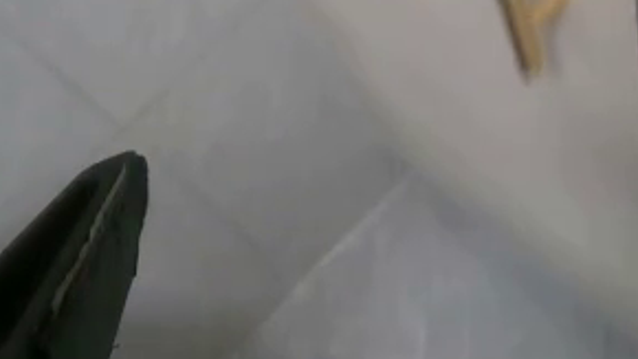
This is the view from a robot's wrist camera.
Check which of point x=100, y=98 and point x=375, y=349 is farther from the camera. Point x=375, y=349.
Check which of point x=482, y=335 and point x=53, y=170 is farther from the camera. Point x=482, y=335.
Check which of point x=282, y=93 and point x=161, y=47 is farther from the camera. Point x=282, y=93.
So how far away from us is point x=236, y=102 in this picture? 76.7 centimetres.
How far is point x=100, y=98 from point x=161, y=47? 7.3 centimetres.
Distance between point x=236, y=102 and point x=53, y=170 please 19.2 centimetres.
